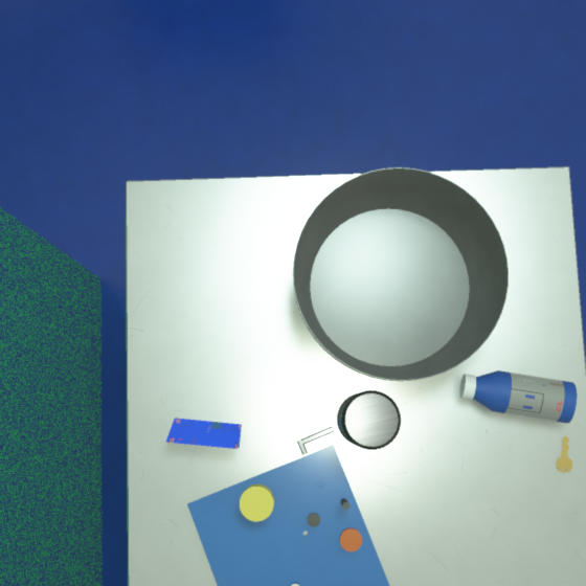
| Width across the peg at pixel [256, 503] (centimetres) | 4 |
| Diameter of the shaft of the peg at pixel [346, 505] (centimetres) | 1 |
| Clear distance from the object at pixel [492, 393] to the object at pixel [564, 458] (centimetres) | 2 |
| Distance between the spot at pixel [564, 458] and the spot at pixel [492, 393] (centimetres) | 13 |
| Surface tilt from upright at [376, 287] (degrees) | 90 |
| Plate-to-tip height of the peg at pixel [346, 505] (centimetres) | 5 |
